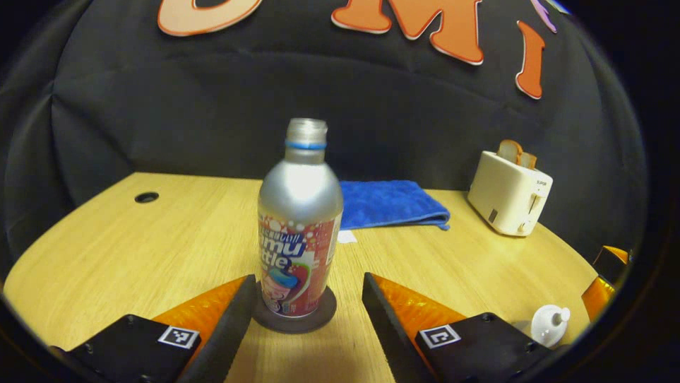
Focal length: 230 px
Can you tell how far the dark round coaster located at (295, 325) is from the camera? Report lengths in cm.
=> 15.9
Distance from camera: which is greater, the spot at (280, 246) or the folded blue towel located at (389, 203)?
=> folded blue towel located at (389, 203)
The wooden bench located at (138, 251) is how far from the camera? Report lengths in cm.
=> 19.9
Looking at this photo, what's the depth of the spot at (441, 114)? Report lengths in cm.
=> 44.2
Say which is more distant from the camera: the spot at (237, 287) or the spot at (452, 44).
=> spot at (452, 44)
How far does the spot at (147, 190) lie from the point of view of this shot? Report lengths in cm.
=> 33.7
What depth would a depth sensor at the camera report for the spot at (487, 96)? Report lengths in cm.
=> 42.6
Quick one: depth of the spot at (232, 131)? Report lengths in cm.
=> 38.9
